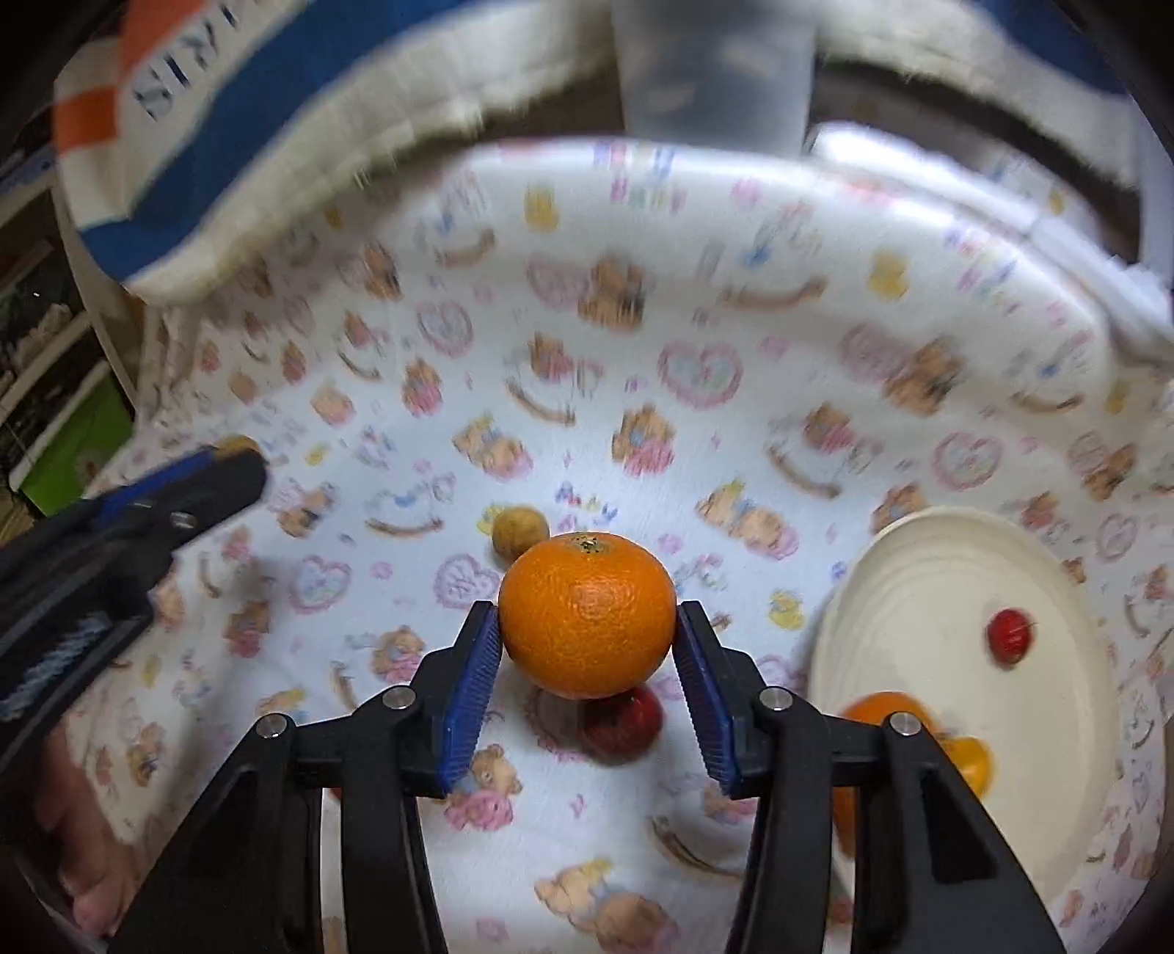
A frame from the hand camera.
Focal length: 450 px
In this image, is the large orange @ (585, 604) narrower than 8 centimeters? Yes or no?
yes

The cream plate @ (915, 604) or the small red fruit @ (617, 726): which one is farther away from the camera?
the cream plate

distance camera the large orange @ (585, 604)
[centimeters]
about 11.0 centimeters

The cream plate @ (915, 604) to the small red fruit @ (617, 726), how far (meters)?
about 0.137 meters

